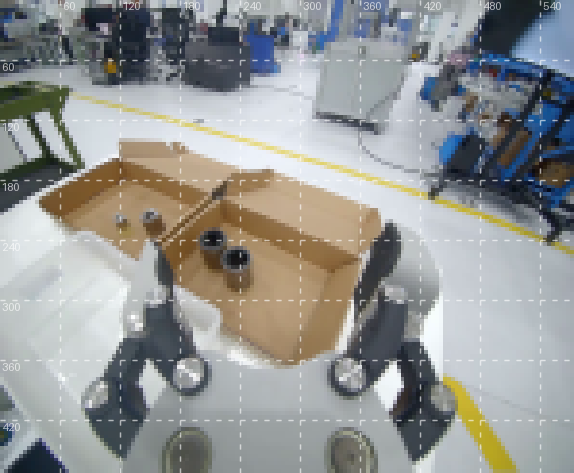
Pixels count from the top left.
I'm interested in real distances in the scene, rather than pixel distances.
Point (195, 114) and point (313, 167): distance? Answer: 174 centimeters
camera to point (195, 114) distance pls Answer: 262 centimeters
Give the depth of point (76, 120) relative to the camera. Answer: 224 centimeters
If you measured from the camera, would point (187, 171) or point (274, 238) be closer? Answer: Point (274, 238)
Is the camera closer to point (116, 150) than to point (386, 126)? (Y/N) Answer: Y
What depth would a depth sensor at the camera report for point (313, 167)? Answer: 195 centimeters
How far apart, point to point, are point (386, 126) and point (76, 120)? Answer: 381 centimeters
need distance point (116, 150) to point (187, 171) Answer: 179 centimeters
